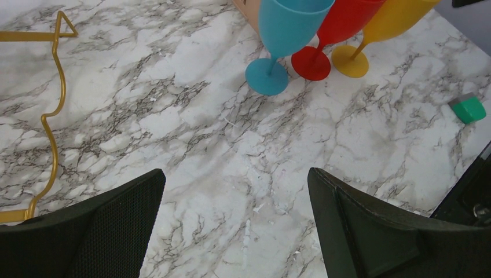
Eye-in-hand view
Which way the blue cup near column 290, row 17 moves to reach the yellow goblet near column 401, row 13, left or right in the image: right.
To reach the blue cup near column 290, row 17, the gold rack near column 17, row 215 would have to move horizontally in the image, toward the right.
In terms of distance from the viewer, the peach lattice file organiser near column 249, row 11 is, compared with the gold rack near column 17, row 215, farther.
